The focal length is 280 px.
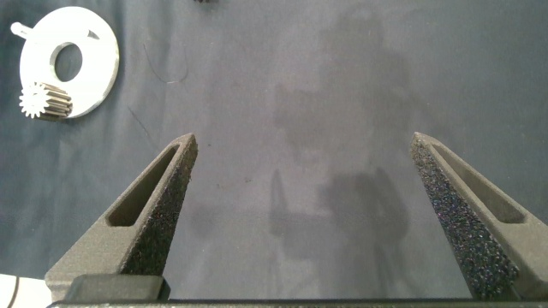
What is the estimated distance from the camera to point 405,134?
0.847 feet

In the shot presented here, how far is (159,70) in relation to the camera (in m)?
0.317

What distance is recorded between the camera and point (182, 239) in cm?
29.9

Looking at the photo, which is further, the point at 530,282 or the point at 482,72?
the point at 482,72

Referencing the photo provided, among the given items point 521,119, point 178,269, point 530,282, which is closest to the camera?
point 530,282

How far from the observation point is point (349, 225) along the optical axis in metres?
0.264

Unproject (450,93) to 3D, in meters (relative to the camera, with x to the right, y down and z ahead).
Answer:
(0.158, -0.056, 0.252)

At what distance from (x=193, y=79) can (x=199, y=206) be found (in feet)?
0.459

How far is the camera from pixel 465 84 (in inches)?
9.84

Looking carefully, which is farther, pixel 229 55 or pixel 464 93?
pixel 229 55

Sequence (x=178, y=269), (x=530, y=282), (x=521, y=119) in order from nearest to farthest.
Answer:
1. (x=530, y=282)
2. (x=521, y=119)
3. (x=178, y=269)

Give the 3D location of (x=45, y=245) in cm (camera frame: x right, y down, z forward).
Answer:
(-28.2, 11.1, 33.6)

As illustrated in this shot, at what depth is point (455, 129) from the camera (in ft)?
0.819

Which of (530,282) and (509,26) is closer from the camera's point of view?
(530,282)

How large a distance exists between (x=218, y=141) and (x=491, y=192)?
0.248 m

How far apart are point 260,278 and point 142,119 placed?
0.717 feet

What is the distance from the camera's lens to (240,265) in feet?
0.931

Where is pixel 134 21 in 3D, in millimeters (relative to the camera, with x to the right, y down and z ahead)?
(-171, -158, 328)

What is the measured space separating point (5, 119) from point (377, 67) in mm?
461

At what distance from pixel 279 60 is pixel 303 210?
15.5 centimetres

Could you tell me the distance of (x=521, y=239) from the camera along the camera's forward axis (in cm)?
7.0

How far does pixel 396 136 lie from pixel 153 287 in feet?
0.808

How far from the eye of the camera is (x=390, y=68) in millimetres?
264
